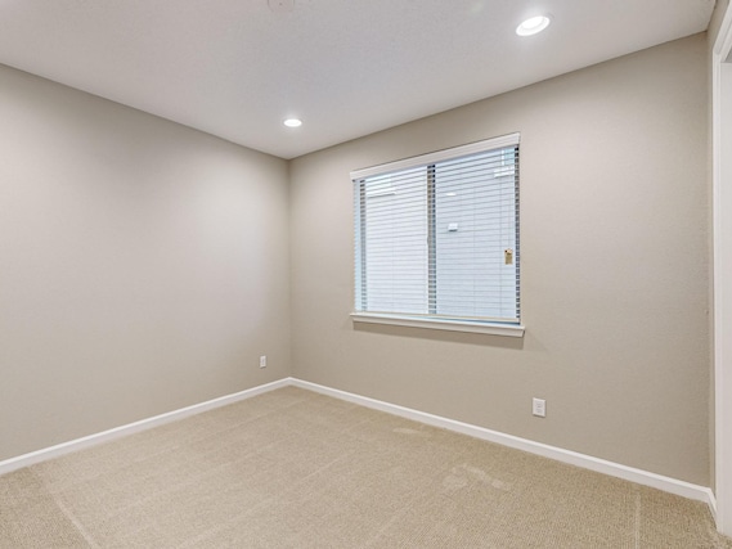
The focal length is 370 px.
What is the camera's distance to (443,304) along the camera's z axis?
3.19 metres

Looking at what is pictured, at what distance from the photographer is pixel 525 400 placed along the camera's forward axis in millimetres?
2681

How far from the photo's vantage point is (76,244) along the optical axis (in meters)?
2.66

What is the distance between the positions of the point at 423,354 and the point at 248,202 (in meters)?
2.33

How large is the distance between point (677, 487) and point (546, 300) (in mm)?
1242

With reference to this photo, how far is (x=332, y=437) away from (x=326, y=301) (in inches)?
57.5

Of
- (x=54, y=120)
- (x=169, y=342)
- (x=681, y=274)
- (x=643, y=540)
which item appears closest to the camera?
(x=643, y=540)

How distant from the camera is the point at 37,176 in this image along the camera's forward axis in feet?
8.16

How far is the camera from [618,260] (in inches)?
91.9

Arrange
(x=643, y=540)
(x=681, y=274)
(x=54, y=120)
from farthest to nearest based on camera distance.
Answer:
(x=54, y=120) > (x=681, y=274) > (x=643, y=540)

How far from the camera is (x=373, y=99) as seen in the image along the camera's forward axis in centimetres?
283

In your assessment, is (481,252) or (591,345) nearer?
(591,345)

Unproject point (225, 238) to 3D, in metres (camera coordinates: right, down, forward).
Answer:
(-1.38, -0.35, 3.64)

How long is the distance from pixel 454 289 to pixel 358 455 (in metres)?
1.48

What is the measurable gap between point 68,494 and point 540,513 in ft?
8.67

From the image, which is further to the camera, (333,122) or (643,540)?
(333,122)

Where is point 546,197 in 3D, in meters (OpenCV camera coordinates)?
(1.24, -0.53, 2.59)

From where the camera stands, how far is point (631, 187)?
2287 mm

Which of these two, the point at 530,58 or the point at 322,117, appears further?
the point at 322,117

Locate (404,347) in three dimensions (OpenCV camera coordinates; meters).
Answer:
(0.34, 0.66, 3.35)

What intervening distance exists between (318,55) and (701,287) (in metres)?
2.57

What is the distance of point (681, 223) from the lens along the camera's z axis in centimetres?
215

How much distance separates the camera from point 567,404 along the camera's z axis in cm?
250
